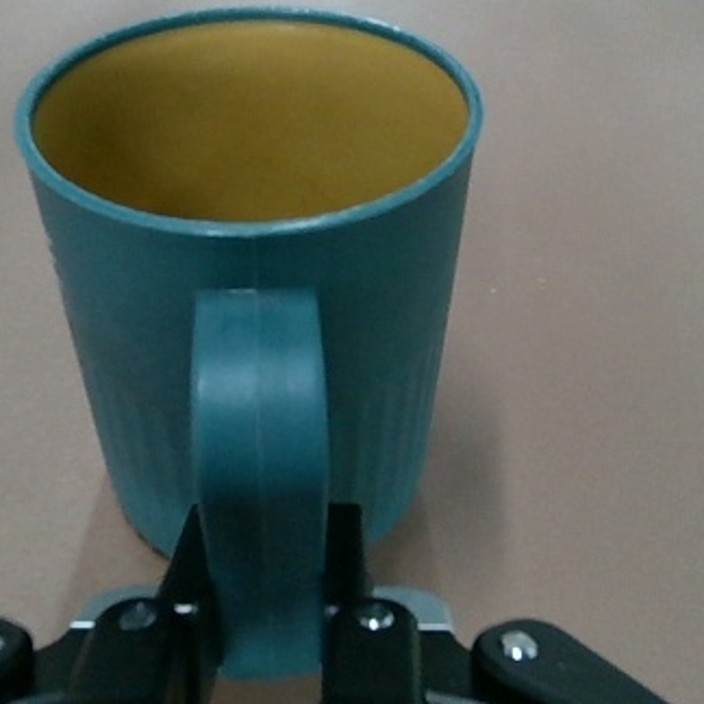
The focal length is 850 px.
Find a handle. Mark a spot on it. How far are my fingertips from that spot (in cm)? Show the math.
Where the fingertips would meet: pixel (275, 553), depth ≈ 16.4 cm
Handle: pixel (261, 453), depth ≈ 10.8 cm
Ahead = object depth - fingertip depth = 10.8 - 16.4 = -5.6 cm
Right of the fingertips ≈ 0.2 cm
Down from the fingertips ≈ -3.4 cm
Straight-line distance = √(ahead² + right² + down²) = √((-5.6)² + 0.2² + (-3.4)²) = 6.6 cm
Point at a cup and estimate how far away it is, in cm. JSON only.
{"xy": [250, 172], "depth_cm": 18.4}
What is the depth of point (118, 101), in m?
0.159
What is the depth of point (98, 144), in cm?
15.8
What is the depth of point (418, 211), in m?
0.126
